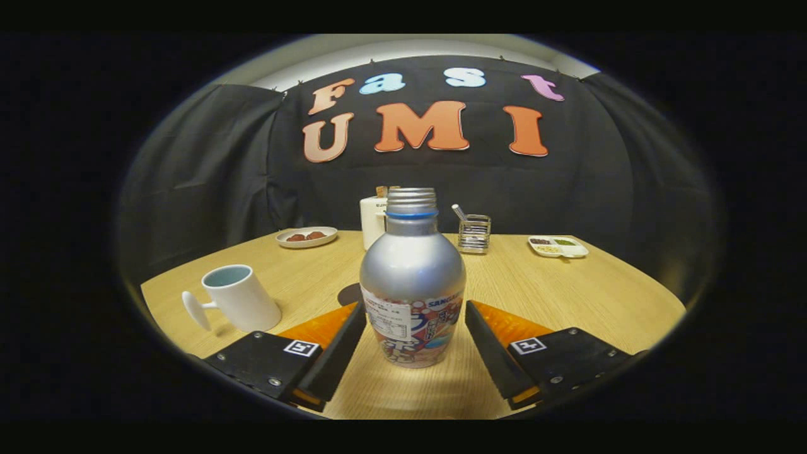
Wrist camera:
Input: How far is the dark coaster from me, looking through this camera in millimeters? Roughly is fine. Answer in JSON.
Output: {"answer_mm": 301}
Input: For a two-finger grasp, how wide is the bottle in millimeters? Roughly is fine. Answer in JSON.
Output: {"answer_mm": 68}
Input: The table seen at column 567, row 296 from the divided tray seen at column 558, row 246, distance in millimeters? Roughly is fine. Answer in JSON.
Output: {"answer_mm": 284}
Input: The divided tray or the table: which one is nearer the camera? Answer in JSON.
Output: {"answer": "table"}
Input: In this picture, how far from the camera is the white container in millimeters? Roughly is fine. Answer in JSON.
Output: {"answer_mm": 499}
